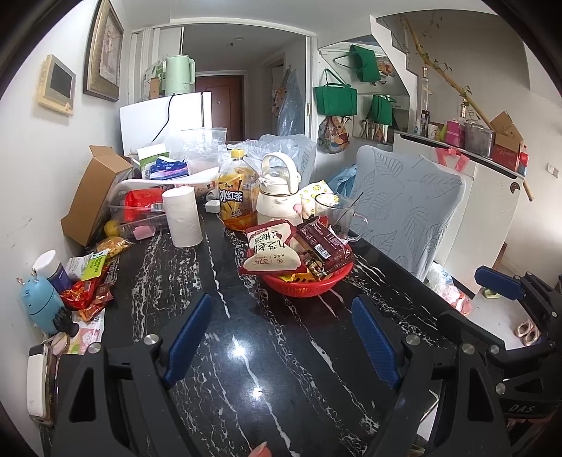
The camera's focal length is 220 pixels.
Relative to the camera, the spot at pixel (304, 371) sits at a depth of 23.5 cm.
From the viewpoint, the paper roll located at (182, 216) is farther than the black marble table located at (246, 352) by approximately 17.6 cm.
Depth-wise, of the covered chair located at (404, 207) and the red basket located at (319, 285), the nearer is the red basket.
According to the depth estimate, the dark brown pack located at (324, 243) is 33.1 cm from the camera.
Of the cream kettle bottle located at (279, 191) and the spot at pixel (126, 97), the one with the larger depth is the spot at pixel (126, 97).
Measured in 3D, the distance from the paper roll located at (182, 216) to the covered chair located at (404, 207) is 64.8 cm.
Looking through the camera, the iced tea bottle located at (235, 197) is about 48.5 cm away.
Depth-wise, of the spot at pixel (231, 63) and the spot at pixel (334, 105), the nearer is the spot at pixel (334, 105).
